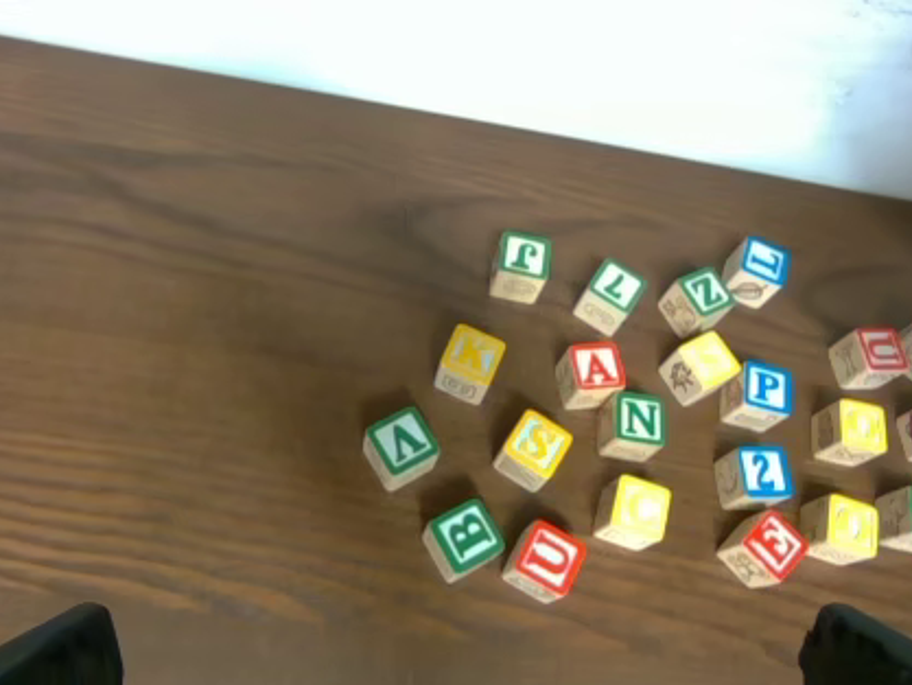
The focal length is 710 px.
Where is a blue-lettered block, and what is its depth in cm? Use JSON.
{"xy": [749, 471], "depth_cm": 40.1}
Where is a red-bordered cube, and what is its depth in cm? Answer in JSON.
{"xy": [589, 368], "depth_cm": 41.0}
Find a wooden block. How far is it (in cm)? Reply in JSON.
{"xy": [550, 554], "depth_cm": 36.4}
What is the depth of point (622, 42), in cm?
44.8
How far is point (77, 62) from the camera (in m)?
0.48
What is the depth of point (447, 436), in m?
0.41
